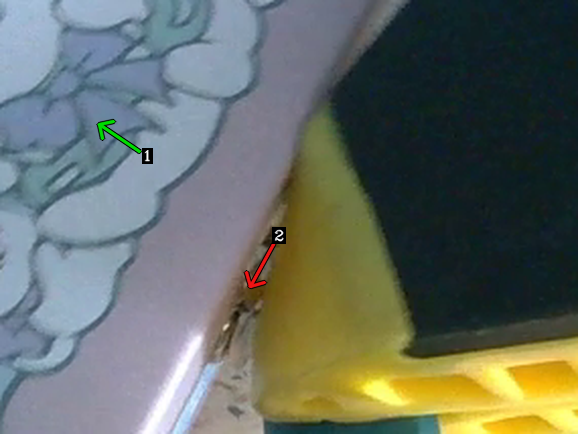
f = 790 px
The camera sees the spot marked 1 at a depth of 3.8 inches.
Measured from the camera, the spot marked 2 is 3.8 inches away.
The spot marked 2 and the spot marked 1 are 1.0 inches apart.
